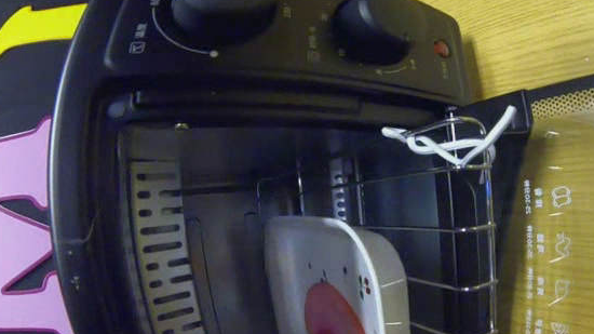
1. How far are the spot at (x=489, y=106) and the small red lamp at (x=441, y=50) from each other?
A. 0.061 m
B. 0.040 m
B
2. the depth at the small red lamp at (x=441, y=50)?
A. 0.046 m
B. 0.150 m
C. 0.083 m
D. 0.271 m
B
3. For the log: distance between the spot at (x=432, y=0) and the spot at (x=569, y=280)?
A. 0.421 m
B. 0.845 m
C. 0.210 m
C
